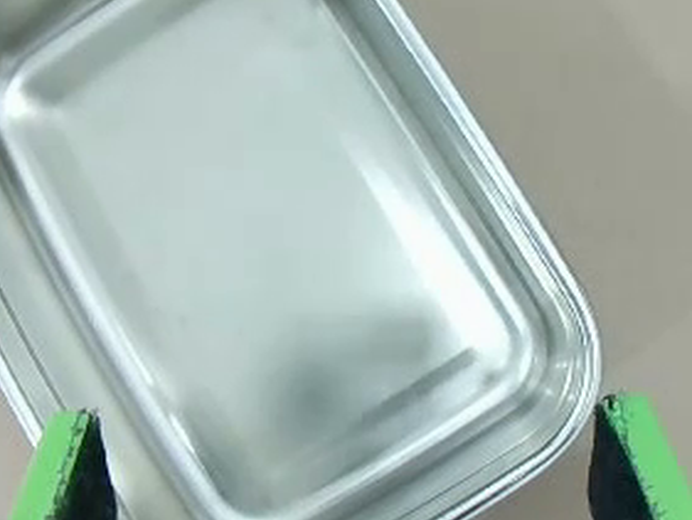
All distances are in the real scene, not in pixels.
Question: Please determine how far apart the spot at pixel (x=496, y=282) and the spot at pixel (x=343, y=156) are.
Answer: ~0.055 meters

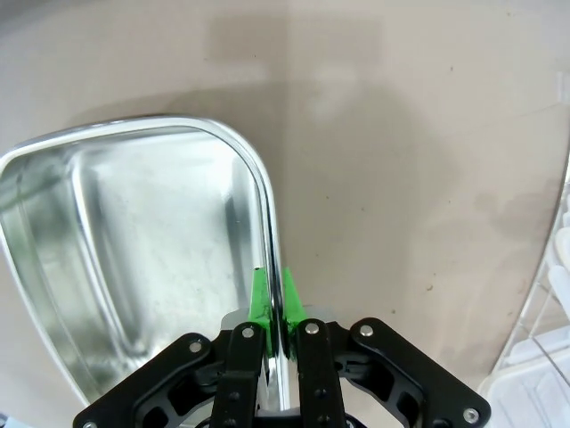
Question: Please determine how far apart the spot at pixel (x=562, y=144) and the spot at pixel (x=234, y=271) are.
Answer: ~0.209 meters

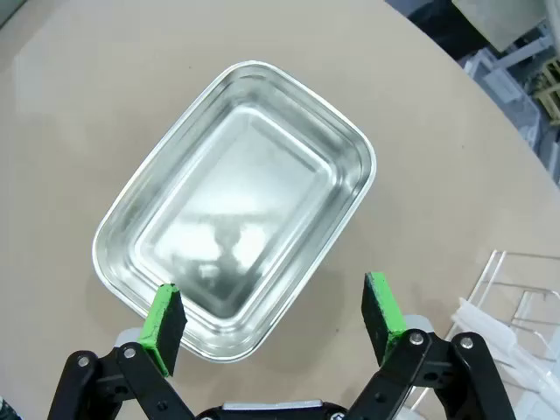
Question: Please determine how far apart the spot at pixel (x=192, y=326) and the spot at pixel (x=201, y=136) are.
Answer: ~0.156 meters

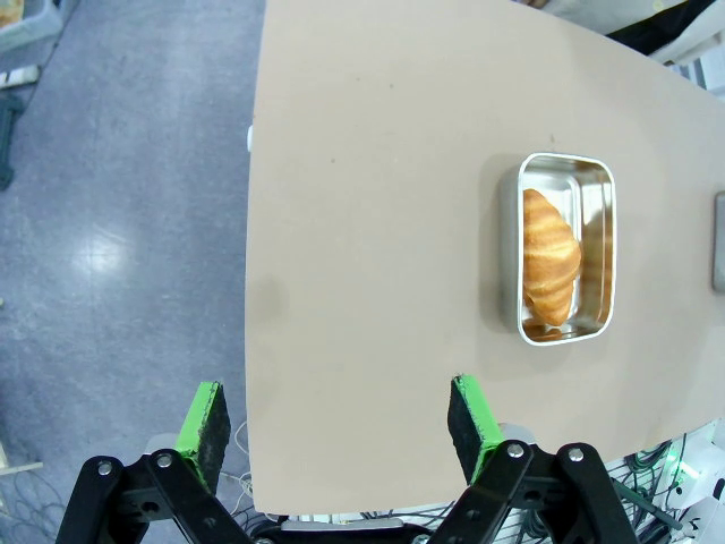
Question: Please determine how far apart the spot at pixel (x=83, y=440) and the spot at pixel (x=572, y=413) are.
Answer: ~1.588 meters

